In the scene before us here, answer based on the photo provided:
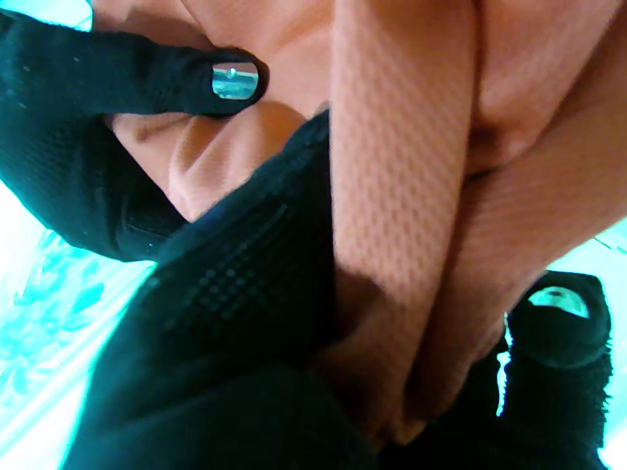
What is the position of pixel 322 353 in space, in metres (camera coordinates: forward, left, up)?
(0.066, -0.002, -0.022)

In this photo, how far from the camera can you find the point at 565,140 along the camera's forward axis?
0.201ft

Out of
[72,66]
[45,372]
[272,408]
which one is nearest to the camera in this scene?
[272,408]

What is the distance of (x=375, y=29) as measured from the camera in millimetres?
54

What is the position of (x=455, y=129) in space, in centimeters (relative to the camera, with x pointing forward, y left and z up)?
(5.9, -2.4, 1.8)

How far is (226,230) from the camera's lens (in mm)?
64

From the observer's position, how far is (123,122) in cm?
13.3

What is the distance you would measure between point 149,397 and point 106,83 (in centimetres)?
11.0

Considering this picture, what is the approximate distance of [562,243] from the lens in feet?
0.204

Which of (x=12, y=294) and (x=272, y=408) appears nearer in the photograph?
(x=272, y=408)

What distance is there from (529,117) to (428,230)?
0.028 m

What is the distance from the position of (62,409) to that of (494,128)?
2.128 ft

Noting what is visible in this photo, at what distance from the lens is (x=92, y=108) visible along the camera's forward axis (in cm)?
12.9

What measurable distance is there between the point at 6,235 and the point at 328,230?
2.657ft

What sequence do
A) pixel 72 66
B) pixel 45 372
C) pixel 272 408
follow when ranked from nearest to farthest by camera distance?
pixel 272 408, pixel 72 66, pixel 45 372

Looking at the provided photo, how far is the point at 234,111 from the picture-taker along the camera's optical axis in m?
0.128

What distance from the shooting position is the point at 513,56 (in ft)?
0.189

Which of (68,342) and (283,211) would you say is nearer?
(283,211)

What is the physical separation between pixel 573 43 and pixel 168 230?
0.486ft

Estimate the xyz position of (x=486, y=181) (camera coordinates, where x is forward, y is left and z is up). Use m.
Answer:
(0.065, -0.033, 0.010)

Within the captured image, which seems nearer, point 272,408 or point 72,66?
point 272,408

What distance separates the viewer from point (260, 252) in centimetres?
6.1

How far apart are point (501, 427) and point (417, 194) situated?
0.076 m
